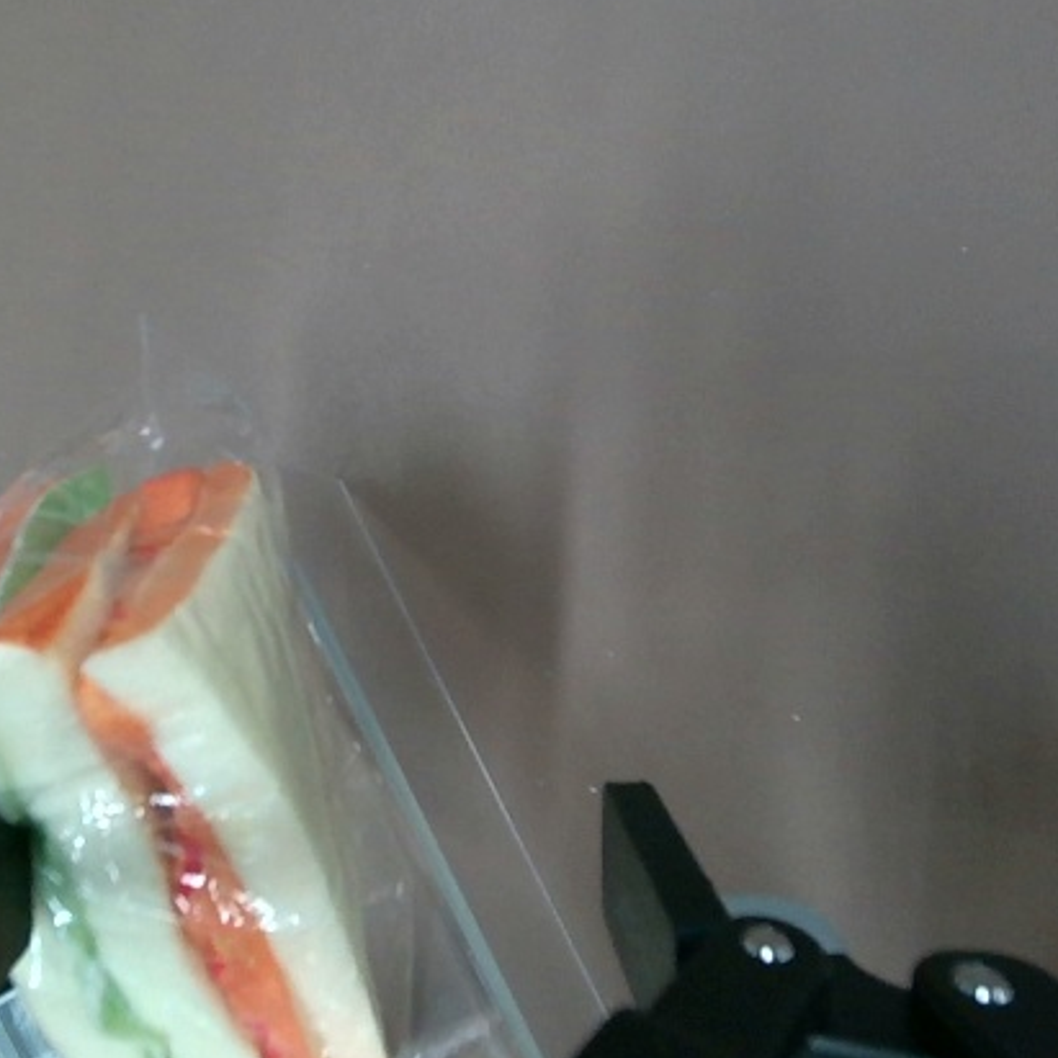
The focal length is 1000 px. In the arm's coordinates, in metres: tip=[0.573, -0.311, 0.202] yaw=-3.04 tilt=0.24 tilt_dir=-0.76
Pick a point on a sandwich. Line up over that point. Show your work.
Sandwich: at (158, 791)
Where the gripper would land: (324, 794)
Offset right in the picture ≈ -0.016 m
Offset up in the picture ≈ 0.008 m
Picture right, in the arm's axes = (cos(yaw), sin(yaw)) = (cos(-3.04), sin(-3.04)) = (-0.995, -0.101)
Picture up, in the arm's axes = (-sin(yaw), cos(yaw)) = (0.101, -0.995)
Move = offset right × picture right + offset up × picture up = -0.016 × (-0.995, -0.101) + 0.008 × (0.101, -0.995) = (0.017, -0.006) m
Target = tip + move = (0.573, -0.311) + (0.017, -0.006) = (0.590, -0.317) m
Distance to move = √(0.017² + (-0.006)²) = 0.018 m
Lined up before the move (within 0.02 m)? 0.018 < 0.02, so yes
